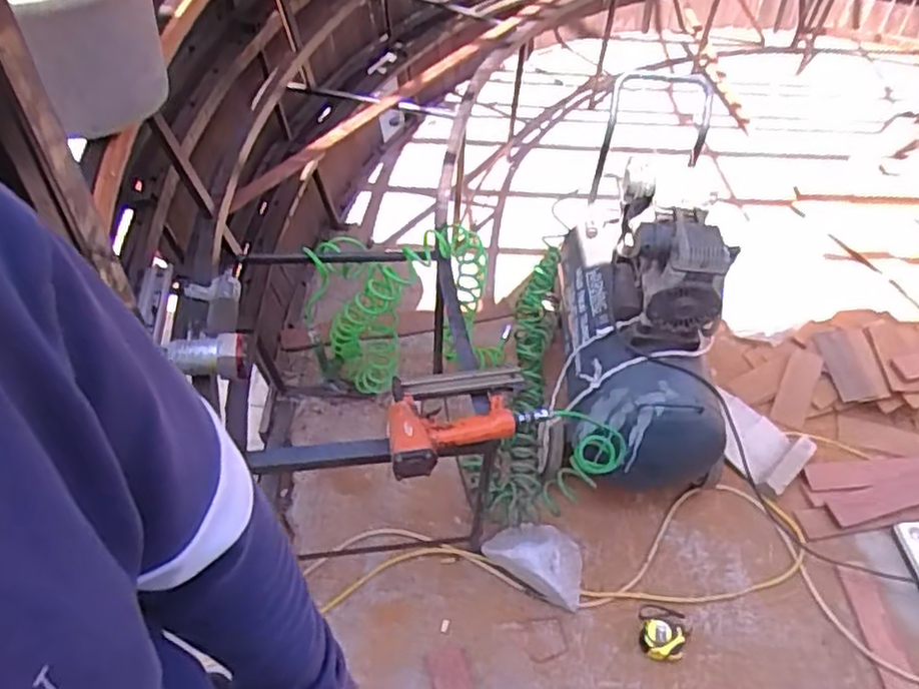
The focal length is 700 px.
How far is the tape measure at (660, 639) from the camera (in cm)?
131.5
